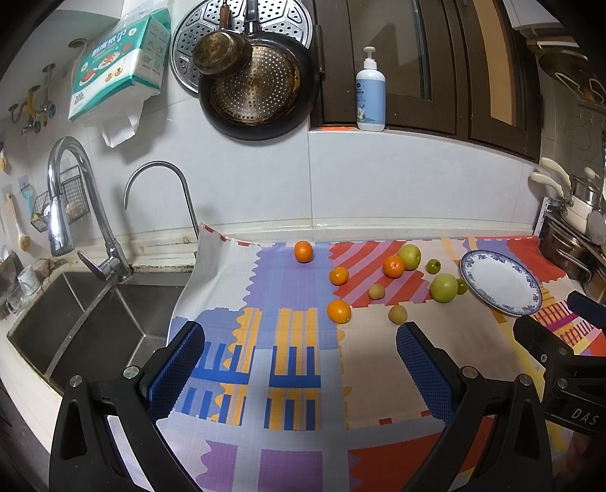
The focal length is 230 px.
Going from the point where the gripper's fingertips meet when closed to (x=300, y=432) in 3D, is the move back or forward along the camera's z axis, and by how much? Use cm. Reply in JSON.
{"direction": "forward", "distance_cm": 6.3}

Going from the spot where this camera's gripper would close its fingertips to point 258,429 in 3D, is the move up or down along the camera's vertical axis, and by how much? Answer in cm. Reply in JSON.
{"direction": "down", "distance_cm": 14.9}

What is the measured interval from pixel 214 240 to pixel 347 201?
0.937 ft

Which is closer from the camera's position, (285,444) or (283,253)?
(285,444)

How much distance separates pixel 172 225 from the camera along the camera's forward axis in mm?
512

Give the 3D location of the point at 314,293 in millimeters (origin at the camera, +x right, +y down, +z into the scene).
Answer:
(24, 60, 386)

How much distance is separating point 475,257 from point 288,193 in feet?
1.448

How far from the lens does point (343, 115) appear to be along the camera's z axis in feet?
1.410

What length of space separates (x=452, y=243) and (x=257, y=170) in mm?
475

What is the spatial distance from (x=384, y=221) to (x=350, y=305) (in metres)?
0.234

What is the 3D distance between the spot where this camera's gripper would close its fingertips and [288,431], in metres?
0.162

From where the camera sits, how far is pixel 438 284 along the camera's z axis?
332 millimetres

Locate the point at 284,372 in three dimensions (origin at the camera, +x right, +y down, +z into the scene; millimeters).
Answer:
(-20, 142, 261)

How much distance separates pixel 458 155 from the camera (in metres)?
0.392

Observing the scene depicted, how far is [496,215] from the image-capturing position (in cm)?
45.8

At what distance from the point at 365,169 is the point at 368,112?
0.118 m

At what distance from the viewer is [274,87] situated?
12.37 inches

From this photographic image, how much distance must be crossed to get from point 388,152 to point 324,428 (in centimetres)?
46.8

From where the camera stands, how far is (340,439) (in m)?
0.182

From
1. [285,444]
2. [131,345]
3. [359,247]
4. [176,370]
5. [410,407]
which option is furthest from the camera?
[359,247]

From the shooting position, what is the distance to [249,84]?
310 millimetres

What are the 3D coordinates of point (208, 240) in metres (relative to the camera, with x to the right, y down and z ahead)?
(-0.179, -0.033, 0.431)

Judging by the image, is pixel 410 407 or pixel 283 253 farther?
pixel 283 253

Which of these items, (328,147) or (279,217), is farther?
(279,217)

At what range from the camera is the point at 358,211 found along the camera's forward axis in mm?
484

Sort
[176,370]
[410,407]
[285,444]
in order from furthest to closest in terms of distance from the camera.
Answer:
1. [410,407]
2. [285,444]
3. [176,370]

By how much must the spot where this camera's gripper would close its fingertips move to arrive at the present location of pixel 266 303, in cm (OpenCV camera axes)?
(-5.4, 4.0, 24.0)
